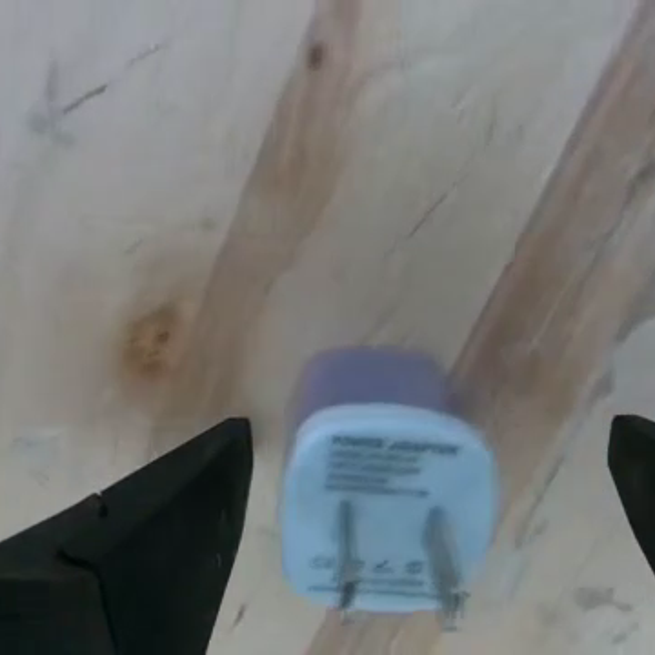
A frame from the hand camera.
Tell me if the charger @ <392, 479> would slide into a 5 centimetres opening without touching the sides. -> yes
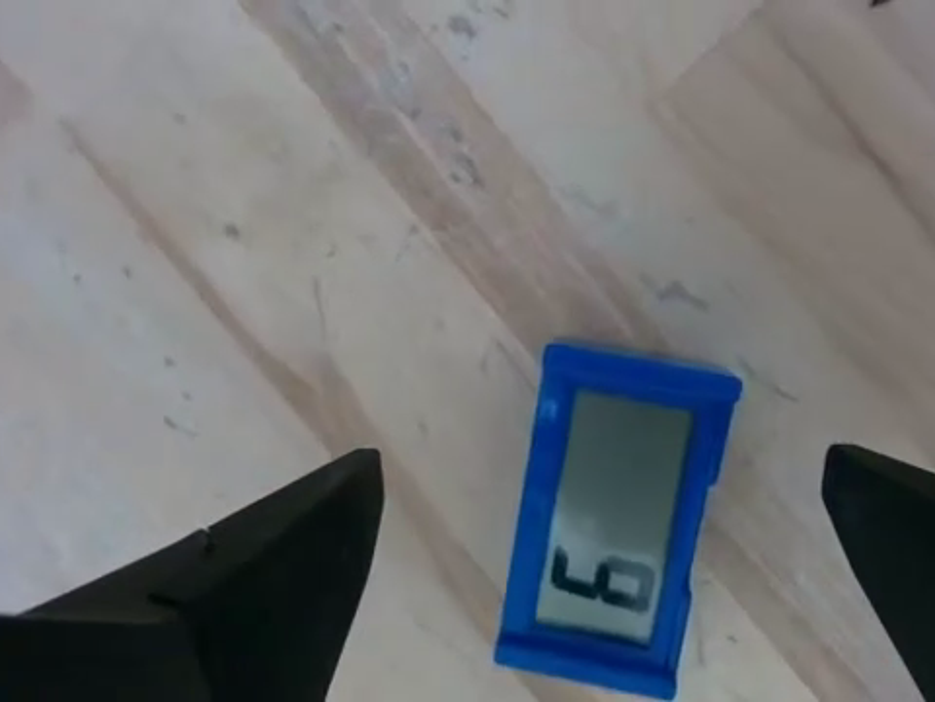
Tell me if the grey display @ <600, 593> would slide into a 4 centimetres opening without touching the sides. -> yes
